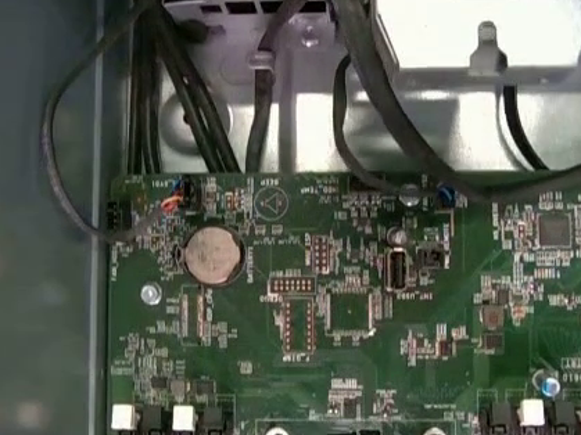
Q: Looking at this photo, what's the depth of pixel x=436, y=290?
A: Its depth is about 194 mm.
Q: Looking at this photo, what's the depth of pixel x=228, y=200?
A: Its depth is about 204 mm.
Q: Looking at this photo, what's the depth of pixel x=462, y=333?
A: Its depth is about 192 mm.
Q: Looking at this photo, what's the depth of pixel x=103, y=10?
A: Its depth is about 206 mm.
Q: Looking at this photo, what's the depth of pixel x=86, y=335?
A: Its depth is about 195 mm.
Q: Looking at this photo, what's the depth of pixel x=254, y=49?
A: Its depth is about 225 mm.
